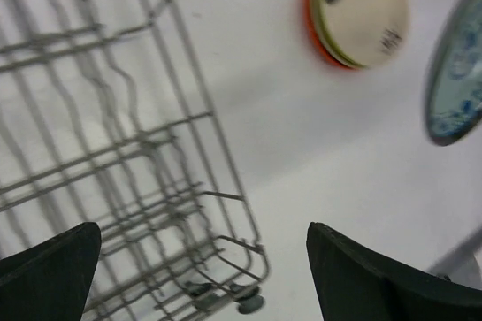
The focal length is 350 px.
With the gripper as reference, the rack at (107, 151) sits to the left.
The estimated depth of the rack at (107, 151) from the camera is 35cm.
